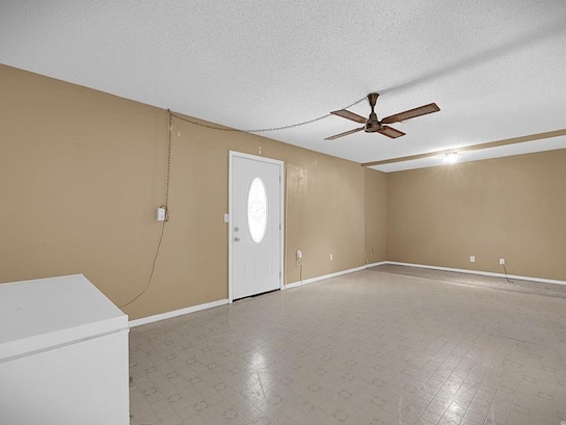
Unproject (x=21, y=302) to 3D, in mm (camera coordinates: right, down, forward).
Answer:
(-1050, 363, 1190)

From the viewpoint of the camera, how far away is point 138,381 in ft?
7.33

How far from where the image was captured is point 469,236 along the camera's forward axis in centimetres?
632

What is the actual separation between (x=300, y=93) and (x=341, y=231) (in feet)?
12.3

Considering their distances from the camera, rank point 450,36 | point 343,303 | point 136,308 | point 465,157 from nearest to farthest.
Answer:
point 450,36 → point 136,308 → point 343,303 → point 465,157

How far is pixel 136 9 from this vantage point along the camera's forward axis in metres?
1.93

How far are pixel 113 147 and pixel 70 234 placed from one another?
100cm

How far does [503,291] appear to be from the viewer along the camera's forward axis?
481 centimetres

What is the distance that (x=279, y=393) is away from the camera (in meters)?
2.09

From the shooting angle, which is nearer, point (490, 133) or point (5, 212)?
point (5, 212)

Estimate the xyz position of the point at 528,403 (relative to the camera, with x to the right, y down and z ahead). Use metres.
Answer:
(1.66, 1.29, 1.94)

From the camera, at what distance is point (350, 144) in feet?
17.0

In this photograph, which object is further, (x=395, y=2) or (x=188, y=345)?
(x=188, y=345)

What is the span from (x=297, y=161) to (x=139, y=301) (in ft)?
11.0

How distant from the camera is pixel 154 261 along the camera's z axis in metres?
3.47

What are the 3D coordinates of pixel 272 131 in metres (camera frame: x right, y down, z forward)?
(-0.15, -1.22, 4.44)

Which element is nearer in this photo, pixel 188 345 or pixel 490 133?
pixel 188 345

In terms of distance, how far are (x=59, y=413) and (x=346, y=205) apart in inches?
235

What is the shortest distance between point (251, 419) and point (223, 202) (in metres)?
2.81

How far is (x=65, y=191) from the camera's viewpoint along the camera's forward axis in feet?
9.49

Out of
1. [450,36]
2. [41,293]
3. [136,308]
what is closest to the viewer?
[41,293]

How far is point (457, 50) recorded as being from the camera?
2.31 metres

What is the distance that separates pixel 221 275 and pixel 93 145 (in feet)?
7.17
